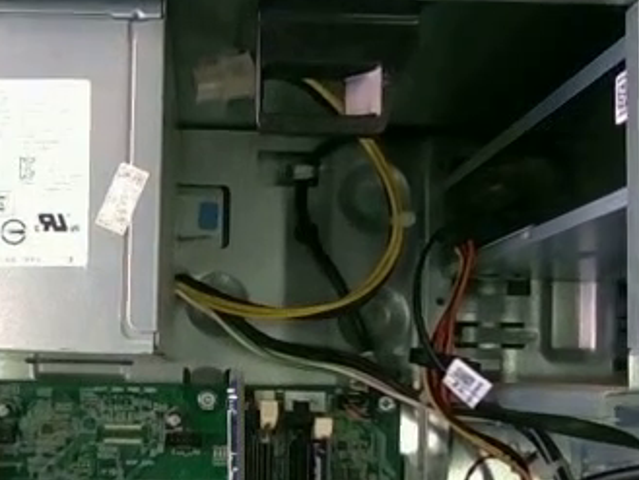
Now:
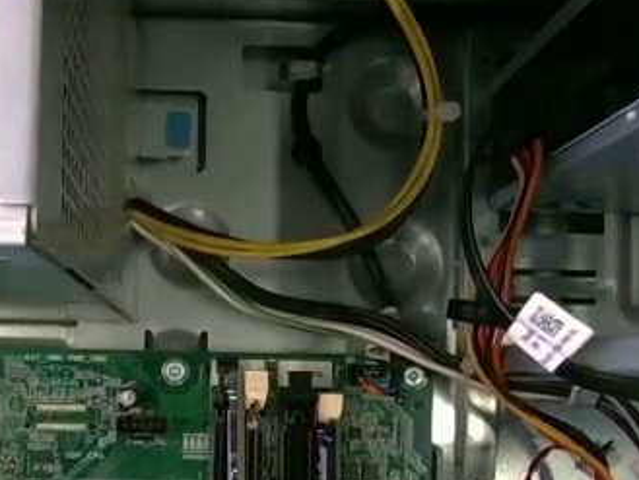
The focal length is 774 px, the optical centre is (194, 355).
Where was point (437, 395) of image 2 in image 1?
[405, 416]
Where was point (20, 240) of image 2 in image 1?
[149, 351]
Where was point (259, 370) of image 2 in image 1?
[270, 399]
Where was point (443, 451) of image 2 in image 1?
[409, 459]
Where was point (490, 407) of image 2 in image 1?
[444, 425]
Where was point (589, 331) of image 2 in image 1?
[490, 384]
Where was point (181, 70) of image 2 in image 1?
[211, 170]
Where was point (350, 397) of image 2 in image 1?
[338, 419]
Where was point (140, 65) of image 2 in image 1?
[180, 165]
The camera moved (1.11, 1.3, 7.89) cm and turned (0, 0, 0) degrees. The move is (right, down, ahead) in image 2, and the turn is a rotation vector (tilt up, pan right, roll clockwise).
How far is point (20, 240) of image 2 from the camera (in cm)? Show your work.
Match in image 1: (149, 351)
Lens distortion: small
Without the rotation = (149, 351) rotated by (0, 0, 0) degrees = (149, 351)
Shift in x = 149 - 20 = 129 px
Pixels from centre = 149 - 194 = -45 px
Depth = (focal length * move right - pixels from centre * move ahead) / shift = (774 * 1.11 - (-45) * 7.89) / 129 = (859.14 - (-355.05)) / 129 = 1214.19 / 129 = 9.4 cm
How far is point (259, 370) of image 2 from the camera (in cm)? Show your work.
Match in image 1: (270, 399)
Lens distortion: small
Without the rotation = (270, 399) rotated by (0, 0, 0) degrees = (270, 399)
Shift in y = 399 - 370 = 29 px
Pixels from centre = 399 - 355 = 44 px
Depth = (focal length * move down - pixels from centre * move ahead) / shift = (774 * 1.3 - 44 * 7.89) / 29 = (1006.2 - 347.16) / 29 = 659.04 / 29 = 22.7 cm
